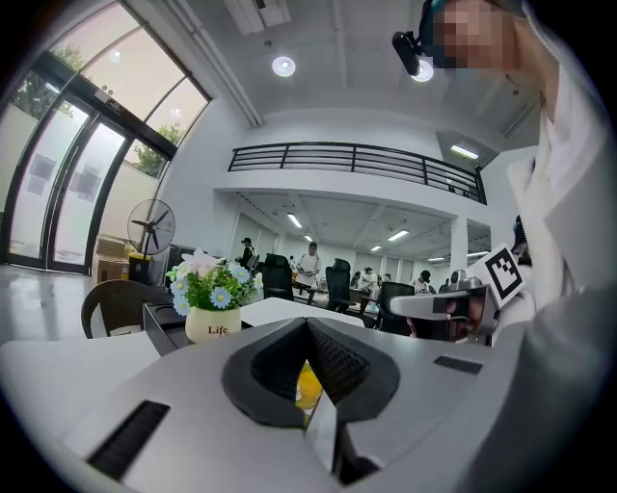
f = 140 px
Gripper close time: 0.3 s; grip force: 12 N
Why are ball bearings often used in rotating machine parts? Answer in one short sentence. They reduce friction so that the parts can turn smoothly.
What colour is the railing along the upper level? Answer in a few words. The railing is black.
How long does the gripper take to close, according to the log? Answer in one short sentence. The gripper takes 0.3 s to close.
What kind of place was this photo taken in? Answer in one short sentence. It was taken in a large indoor workspace with a high ceiling and an upper balcony.
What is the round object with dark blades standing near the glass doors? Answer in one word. Fan
Estimate how far from the lens pixel (x=358, y=185) is. 7.7 ft or so.
I'm trying to figure out if the flower pot located at (x=213, y=323) or pixel (x=250, y=123) is closer to the camera. Which? Should be the flower pot located at (x=213, y=323).
